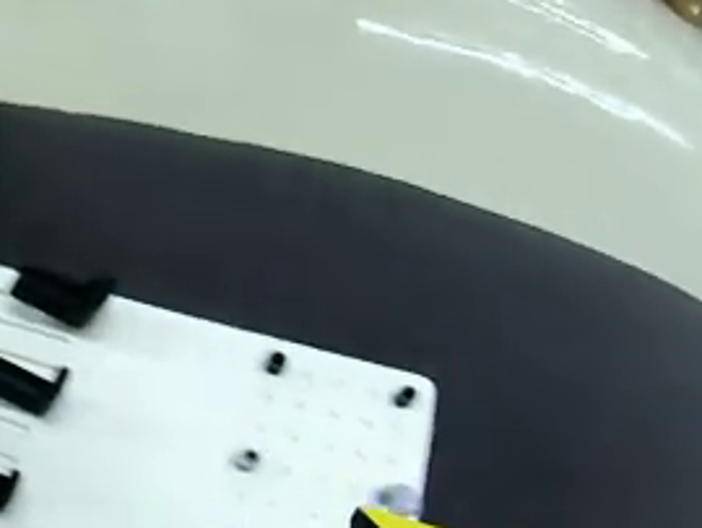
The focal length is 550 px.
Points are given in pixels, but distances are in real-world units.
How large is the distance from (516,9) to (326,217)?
10.078ft

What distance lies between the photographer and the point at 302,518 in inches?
10.35

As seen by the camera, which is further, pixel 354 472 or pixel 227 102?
pixel 227 102

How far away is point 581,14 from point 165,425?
385.4 cm

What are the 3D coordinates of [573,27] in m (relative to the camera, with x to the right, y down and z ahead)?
(1.471, -1.431, 2.990)

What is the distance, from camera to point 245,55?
1953 millimetres

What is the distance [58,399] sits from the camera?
10.32 inches

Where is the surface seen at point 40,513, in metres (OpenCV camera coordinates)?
(-0.149, 0.126, 0.222)

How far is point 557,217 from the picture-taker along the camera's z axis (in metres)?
1.71

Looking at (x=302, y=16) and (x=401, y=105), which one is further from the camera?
(x=302, y=16)

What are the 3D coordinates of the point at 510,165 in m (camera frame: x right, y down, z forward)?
(0.565, -0.338, 1.829)

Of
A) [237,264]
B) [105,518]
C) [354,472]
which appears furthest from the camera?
[237,264]

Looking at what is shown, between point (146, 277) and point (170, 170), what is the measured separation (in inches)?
4.11

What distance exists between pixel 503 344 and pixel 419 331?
0.06 metres

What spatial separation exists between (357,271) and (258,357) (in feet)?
0.33

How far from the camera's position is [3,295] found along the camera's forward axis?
291 mm

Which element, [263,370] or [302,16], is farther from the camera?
[302,16]

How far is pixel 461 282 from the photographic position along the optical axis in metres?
0.40

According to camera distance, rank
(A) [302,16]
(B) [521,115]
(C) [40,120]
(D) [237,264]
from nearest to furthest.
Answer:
(D) [237,264], (C) [40,120], (B) [521,115], (A) [302,16]

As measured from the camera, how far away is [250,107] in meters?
1.75

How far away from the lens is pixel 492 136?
192.2cm

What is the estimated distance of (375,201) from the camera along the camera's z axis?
1.402 ft

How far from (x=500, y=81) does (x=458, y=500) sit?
2203mm
